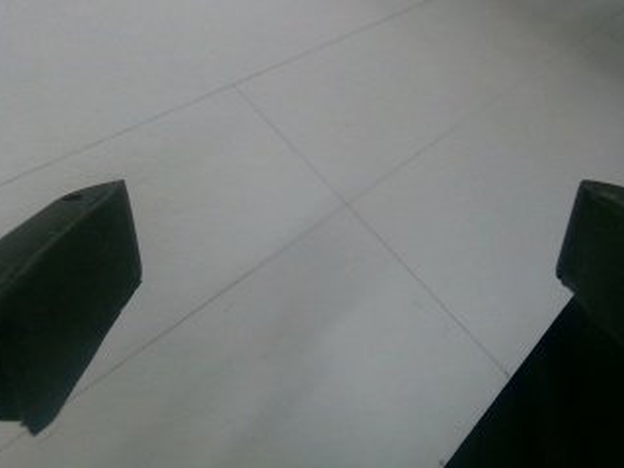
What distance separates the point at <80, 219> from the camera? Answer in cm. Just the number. 7.0
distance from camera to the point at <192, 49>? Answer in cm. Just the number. 23.8
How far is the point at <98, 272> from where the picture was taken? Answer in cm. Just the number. 7.5
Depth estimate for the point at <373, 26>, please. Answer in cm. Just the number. 28.1
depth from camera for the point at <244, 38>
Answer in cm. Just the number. 25.0
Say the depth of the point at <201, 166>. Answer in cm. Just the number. 20.3
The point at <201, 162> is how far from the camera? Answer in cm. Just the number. 20.4
